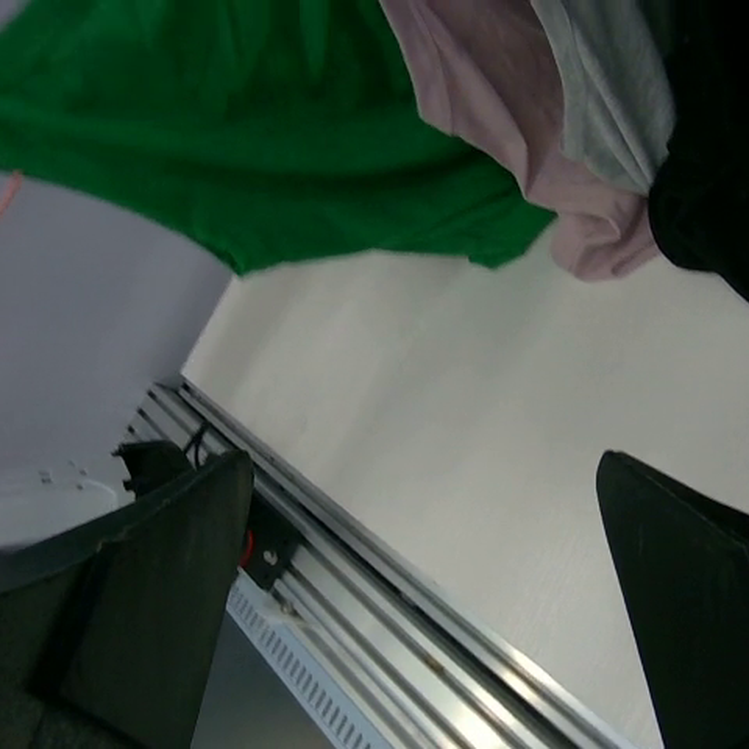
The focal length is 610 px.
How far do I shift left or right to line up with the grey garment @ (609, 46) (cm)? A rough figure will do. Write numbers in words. Twelve centimetres to the right
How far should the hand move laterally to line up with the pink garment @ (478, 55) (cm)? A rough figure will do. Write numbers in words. Four centimetres to the right
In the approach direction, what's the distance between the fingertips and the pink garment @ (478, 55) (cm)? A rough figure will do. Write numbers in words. Forty centimetres
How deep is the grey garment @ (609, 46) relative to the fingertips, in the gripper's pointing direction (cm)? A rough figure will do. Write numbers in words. Thirty-three centimetres
